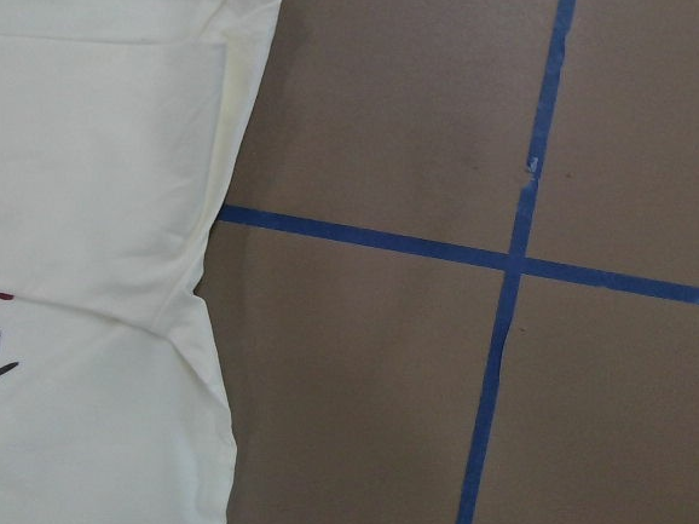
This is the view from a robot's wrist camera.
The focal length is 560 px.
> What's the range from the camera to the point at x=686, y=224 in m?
Looks like 0.328 metres.
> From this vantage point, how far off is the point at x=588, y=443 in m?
The camera is 0.336 metres from the point at x=588, y=443.
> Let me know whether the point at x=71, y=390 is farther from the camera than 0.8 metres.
Nope
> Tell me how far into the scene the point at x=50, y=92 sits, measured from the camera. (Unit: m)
Depth: 0.334 metres.
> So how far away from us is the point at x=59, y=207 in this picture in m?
Maybe 0.332 metres.
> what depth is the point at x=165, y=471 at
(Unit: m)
It's 0.338 metres away.
